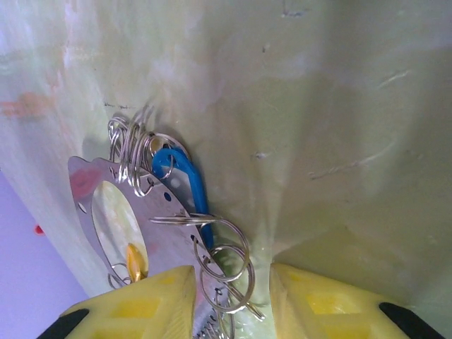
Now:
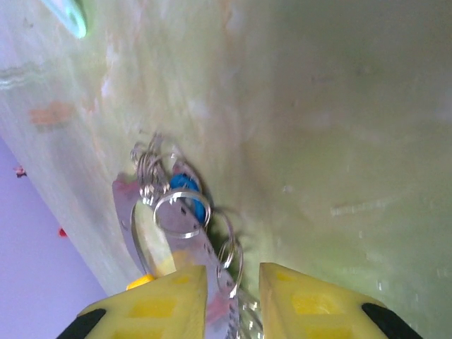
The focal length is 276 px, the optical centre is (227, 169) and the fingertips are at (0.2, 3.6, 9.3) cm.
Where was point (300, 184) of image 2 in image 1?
[275, 148]
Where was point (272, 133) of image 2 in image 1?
[243, 87]
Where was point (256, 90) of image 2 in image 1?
[224, 36]
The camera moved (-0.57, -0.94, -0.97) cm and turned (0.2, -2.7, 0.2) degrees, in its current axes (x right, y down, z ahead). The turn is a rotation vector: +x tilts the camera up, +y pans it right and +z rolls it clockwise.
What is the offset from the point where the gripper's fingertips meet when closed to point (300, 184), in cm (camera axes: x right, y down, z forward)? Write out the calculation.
Same point in image 1: (275, 148)
Lens distortion: small
With the camera's turn undone = (275, 148) rotated by (-0.2, 2.7, -0.2) degrees = (288, 149)
Disparity in y = 149 - 184 = -35 px
Pixels from centre = 149 - 169 = -20 px
Depth = (focal length * move down - pixels from centre * move ahead) / disparity = (276 * (-0.94) - (-20) * (-0.97)) / (-35) = (-259.44 - 19.4) / (-35) = -278.84 / (-35) = 8.0 cm
Right of the camera = (x - centre x) * depth / focal length = (300 - 227) * 8.0 / 276 = 2.1 cm
Down from the camera = (y - centre y) * depth / focal length = (184 - 169) * 8.0 / 276 = 0.4 cm
Offset = (right, down, depth) - fingertips = (2.1, 0.4, 8.0) - (0.2, 3.6, 9.3) = (1.9, -3.2, -1.3) cm
Between the fingers? no
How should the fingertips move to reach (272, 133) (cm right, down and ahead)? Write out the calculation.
Same point in image 1: (243, 87)
Lens distortion: small
With the camera's turn undone = (243, 87) rotated by (-0.2, 2.7, -0.2) degrees = (256, 88)
Disparity in y = 88 - 133 = -45 px
Pixels from centre = 88 - 169 = -81 px
Depth = (focal length * move down - pixels from centre * move ahead) / disparity = (276 * (-0.94) - (-81) * (-0.97)) / (-45) = (-259.44 - 78.57) / (-45) = -338.01 / (-45) = 7.5 cm
Right of the camera = (x - centre x) * depth / focal length = (272 - 227) * 7.5 / 276 = 1.2 cm
Down from the camera = (y - centre y) * depth / focal length = (133 - 169) * 7.5 / 276 = -1.0 cm
Offset = (right, down, depth) - fingertips = (1.2, -1.0, 7.5) - (0.2, 3.6, 9.3) = (1.0, -4.6, -1.8) cm
Between the fingers? no
